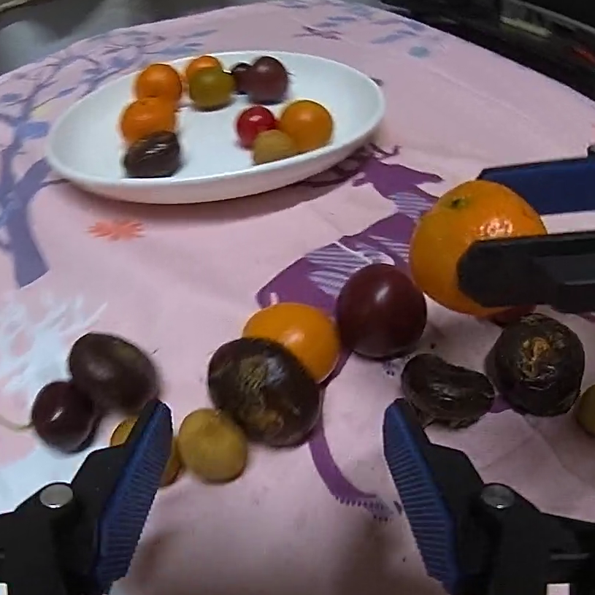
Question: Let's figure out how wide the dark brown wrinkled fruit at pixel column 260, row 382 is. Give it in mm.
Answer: approx. 30 millimetres

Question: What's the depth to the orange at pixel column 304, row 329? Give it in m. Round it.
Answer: approx. 0.17 metres

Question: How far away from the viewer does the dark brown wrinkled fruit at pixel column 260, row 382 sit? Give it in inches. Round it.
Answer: approx. 6 inches

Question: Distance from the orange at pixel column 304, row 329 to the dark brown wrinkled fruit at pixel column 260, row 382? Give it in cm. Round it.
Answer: approx. 3 centimetres

